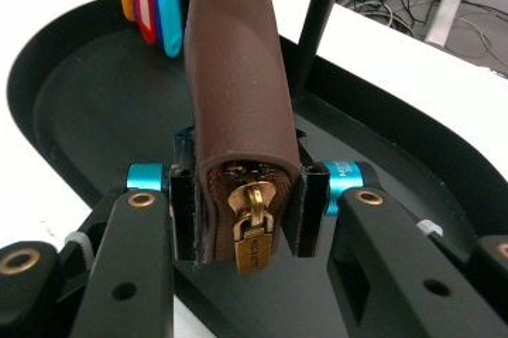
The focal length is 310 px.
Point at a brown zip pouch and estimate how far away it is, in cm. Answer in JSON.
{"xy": [244, 135], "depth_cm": 8.3}
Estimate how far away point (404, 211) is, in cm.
7.0
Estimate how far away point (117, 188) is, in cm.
8.7
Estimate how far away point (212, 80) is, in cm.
9.3
